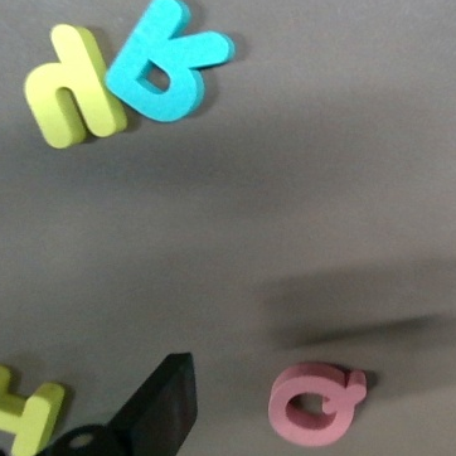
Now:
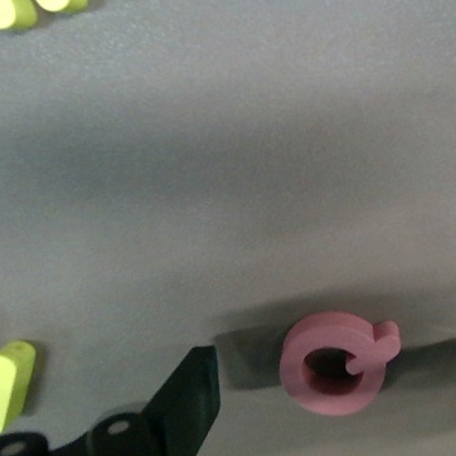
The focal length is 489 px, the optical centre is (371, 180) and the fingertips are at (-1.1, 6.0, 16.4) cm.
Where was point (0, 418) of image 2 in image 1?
[32, 448]
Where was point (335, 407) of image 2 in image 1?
[314, 439]
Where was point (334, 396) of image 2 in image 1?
[314, 430]
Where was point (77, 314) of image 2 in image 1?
[101, 359]
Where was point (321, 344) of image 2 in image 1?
[302, 390]
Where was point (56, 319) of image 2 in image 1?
[83, 364]
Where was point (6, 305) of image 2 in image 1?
[42, 353]
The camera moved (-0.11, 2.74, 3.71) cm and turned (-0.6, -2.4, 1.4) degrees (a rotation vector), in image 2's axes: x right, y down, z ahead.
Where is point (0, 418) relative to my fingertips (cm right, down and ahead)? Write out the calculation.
In image 1: (32, 448)
Lens distortion: small
Without the rotation = (32, 448) rotated by (0.6, 2.4, -1.4) degrees = (70, 442)
Parallax in x = 70 - 0 = 70 px
Pixels from centre = 70 - 371 = -301 px
Depth = (focal length · move right - pixels from centre · move ahead) / parallax = (489 · (-0.11) - (-301) · 3.71) / 70 = (-53.79 - (-1116.71)) / 70 = 1062.92 / 70 = 15.2 cm
Right of the camera = (x - centre x) · depth / focal length = (0 - 371) · 15.2 / 489 = -11.5 cm
Down from the camera = (y - centre y) · depth / focal length = (418 - 180) · 15.2 / 489 = 7.4 cm
Offset = (right, down, depth) - fingertips = (-11.5, 7.4, 15.2) - (-1.1, 6.0, 16.4) = (-10.4, 1.4, -1.2) cm
Would the fingertips close on that exact spot? no
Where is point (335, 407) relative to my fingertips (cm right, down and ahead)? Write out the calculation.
In image 1: (314, 439)
Lens distortion: small
Without the rotation = (314, 439) rotated by (0.6, 2.4, -1.4) degrees = (341, 433)
Parallax in y = 433 - 407 = 26 px
Pixels from centre = 433 - 180 = 253 px
Depth = (focal length · move down - pixels from centre · move ahead) / parallax = (489 · 2.74 - 253 · 3.71) / 26 = (1339.86 - 938.63) / 26 = 401.23 / 26 = 15.4 cm
Right of the camera = (x - centre x) · depth / focal length = (335 - 371) · 15.4 / 489 = -1.1 cm
Down from the camera = (y - centre y) · depth / focal length = (407 - 180) · 15.4 / 489 = 7.1 cm
Offset = (right, down, depth) - fingertips = (-1.1, 7.1, 15.4) - (-1.1, 6.0, 16.4) = (0.0, 1.1, -1.0) cm
Would the fingertips close on that exact spot? maybe
